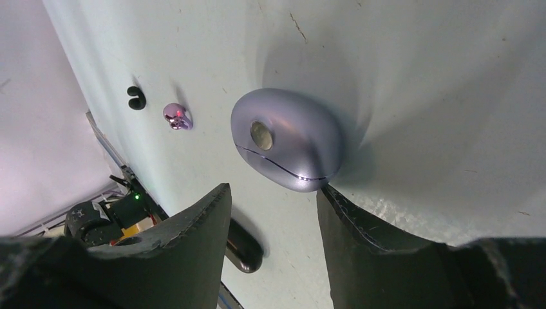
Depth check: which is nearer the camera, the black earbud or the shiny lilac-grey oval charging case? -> shiny lilac-grey oval charging case
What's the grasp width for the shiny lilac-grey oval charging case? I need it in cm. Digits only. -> 5.7
